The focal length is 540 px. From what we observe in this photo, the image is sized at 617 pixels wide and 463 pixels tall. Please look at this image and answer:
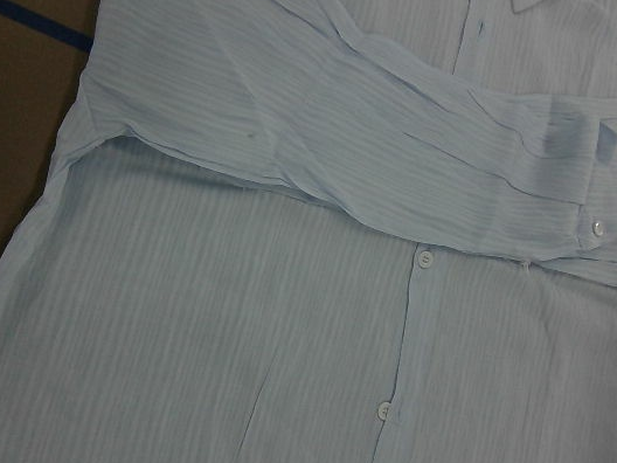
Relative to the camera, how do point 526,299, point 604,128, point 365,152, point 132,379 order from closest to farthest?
point 132,379
point 365,152
point 526,299
point 604,128

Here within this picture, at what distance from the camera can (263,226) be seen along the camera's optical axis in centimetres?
35.8

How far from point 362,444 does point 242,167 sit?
0.20 m

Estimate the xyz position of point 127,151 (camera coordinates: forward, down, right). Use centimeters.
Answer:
(33.4, -4.9, -11.1)

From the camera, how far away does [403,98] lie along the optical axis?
399mm

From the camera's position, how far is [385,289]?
0.38 meters

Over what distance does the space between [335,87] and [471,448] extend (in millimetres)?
279

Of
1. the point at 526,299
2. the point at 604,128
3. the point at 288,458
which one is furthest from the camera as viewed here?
the point at 604,128

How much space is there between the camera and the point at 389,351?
1.238 feet

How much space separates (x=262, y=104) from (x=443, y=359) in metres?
0.22

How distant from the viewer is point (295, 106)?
14.55 inches

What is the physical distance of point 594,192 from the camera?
0.46m

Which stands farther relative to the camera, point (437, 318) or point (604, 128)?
point (604, 128)

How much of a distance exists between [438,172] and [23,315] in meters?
0.29

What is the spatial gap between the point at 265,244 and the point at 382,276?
0.286ft

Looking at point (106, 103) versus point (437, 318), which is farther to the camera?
point (437, 318)

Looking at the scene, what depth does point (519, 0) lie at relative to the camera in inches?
17.47

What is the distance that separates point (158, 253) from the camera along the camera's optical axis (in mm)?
336

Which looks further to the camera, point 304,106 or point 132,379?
point 304,106

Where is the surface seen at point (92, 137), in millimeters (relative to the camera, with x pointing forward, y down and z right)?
(323, -56, -128)

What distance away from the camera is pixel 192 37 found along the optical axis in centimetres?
35.1

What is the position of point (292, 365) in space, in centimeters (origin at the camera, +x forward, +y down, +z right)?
(35.7, 8.8, -1.0)

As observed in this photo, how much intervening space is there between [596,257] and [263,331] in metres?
0.29
